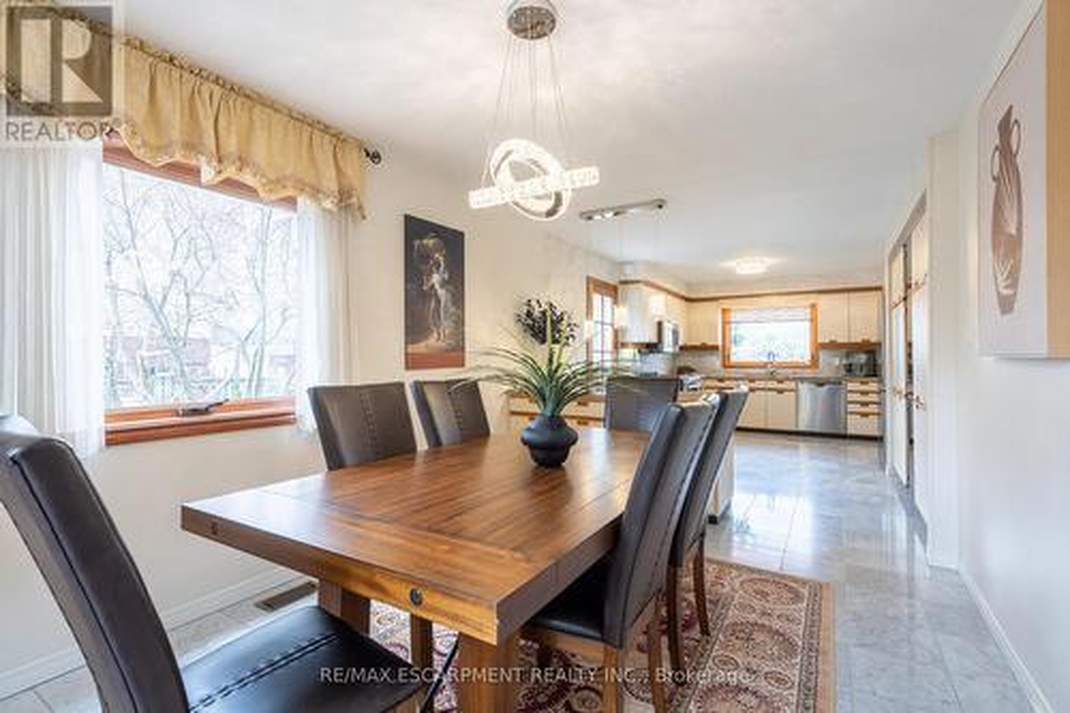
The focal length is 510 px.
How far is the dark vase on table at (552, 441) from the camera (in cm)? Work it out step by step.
Opposite edges: (530, 421), (566, 460)
Physical span ~ 19.4 cm
Apparent span = sqrt((566 - 530)**2 + (460 - 421)**2) = 53 px
Distance from the camera = focal length * physical span / apparent span = 510 * 19.4 / 53 = 186.7 cm
